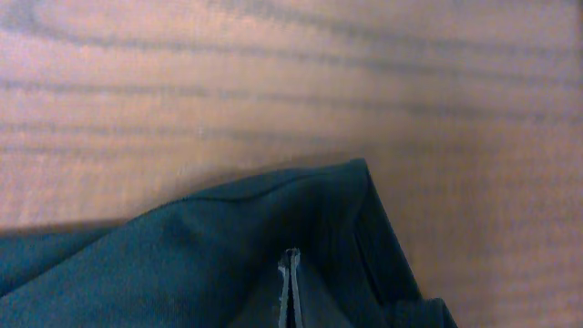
pointing line of jaws within 1 inch of the black fabric at pixel [180, 269] -> No
